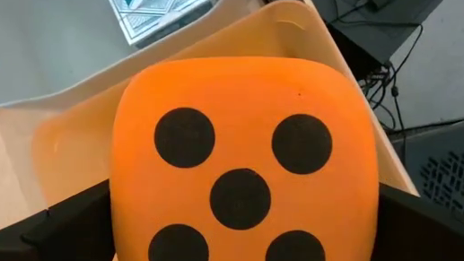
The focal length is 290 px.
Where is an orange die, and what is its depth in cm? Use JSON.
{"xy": [246, 195], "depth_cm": 7.9}
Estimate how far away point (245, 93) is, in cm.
7.8
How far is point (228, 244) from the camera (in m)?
0.079
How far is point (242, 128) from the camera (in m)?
0.079
